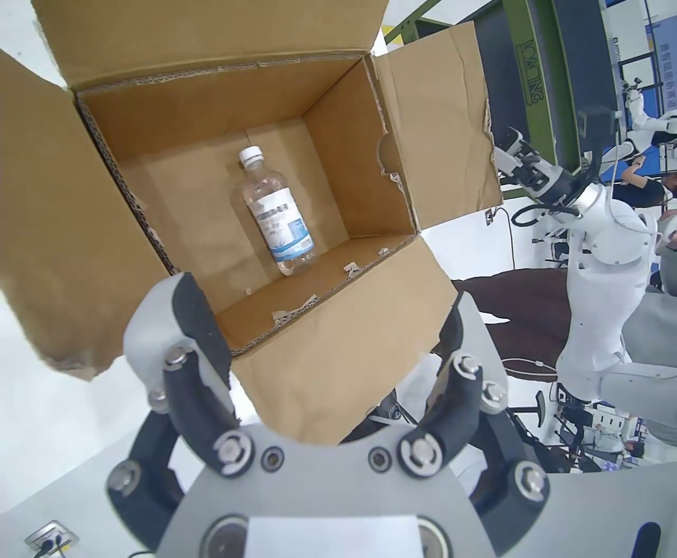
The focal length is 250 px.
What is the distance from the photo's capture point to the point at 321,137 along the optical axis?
40.8 centimetres

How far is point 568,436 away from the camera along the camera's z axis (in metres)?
3.176

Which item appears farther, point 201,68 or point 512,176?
point 512,176

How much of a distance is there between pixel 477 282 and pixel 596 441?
3.646 metres

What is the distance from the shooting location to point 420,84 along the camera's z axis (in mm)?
303

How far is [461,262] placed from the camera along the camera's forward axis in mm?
1859

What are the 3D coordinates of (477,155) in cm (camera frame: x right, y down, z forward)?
(19.5, -16.7, 32.7)

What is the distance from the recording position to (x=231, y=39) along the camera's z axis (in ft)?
0.623

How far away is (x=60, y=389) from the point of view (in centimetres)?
27.0

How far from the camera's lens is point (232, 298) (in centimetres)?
37.1

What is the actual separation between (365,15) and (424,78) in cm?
10.0

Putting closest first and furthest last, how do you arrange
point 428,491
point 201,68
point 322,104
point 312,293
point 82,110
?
point 428,491
point 82,110
point 201,68
point 312,293
point 322,104

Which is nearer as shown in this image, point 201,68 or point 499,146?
point 201,68

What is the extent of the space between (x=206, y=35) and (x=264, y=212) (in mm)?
189

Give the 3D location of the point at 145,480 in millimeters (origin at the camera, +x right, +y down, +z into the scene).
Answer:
(-50, 54, 64)

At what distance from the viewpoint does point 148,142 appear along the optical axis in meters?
0.272

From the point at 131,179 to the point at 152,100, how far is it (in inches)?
5.03
